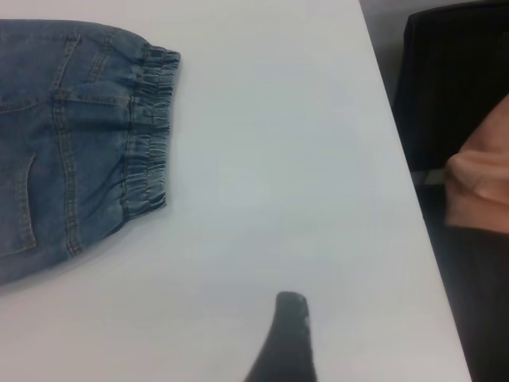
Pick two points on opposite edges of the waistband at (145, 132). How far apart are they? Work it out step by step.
True size ≈ 3.9 cm
Opposite edges: (130, 131), (168, 134)
Apparent size = √((168 - 130)² + (134 - 131)²) = 38 px
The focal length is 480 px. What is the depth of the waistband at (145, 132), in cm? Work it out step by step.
Distance = focal length · true size / apparent size = 480 · 3.9 / 38 = 49.3 cm
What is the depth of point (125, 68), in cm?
53.5
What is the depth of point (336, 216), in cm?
45.1
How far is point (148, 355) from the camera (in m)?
0.389
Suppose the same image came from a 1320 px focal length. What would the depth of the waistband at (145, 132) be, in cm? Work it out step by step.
Distance = focal length · true size / apparent size = 1320 · 3.9 / 38 = 135.5 cm
